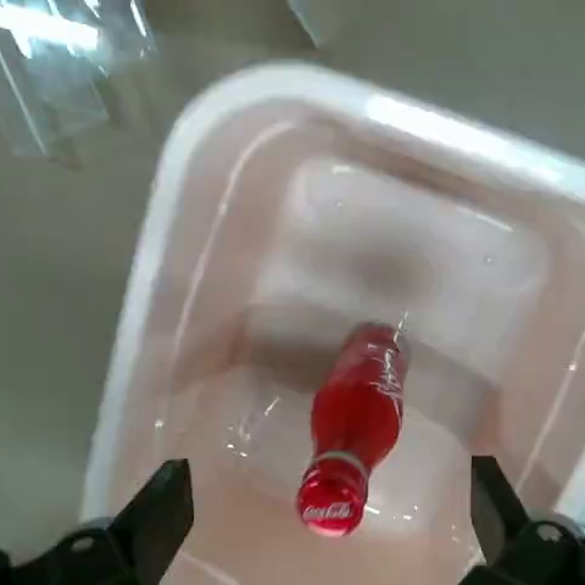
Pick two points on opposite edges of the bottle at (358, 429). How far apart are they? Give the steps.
Physical size: about 4.6 cm
Endpoints: (310, 422), (397, 436)
Size in pixels = sqrt((397 - 310)^2 + (436 - 422)^2) = 88 px
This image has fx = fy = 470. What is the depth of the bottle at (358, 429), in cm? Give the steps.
Distance = focal length * physical size / size in pixels = 470 * 4.6 / 88 = 24.6 cm
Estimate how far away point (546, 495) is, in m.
0.24
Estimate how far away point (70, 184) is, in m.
0.37
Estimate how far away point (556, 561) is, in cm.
8.7
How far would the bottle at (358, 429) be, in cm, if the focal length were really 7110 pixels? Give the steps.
Distance = focal length * physical size / size in pixels = 7110 * 4.6 / 88 = 371.7 cm
